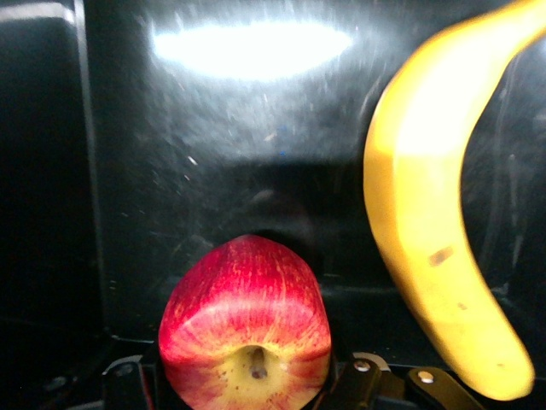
Give me the direct distance from the banana located at (427, 221) to the red apple located at (246, 307).
A. 0.177 m
B. 0.082 m
Answer: B
Give me the direct distance from the box floor located at (214, 172) to the spot at pixel (145, 73).
A. 0.189 m
B. 0.105 m
C. 0.341 m
D. 0.058 m
Answer: D
Give me the direct distance from the spot at pixel (464, 320) to the spot at pixel (453, 344).
A. 0.066 m
B. 0.014 m
C. 0.031 m
Answer: B
Give me the direct distance from the spot at pixel (489, 86) to the spot at pixel (463, 356).
A. 0.083 m
B. 0.120 m
Answer: B
Give me the direct distance from the spot at pixel (163, 31) to the spot at pixel (256, 162).
A. 0.076 m
B. 0.044 m
C. 0.131 m
Answer: A
Give me the depth of the spot at pixel (163, 31).
A. 0.040 m
B. 0.079 m
C. 0.305 m
D. 0.155 m
Answer: D
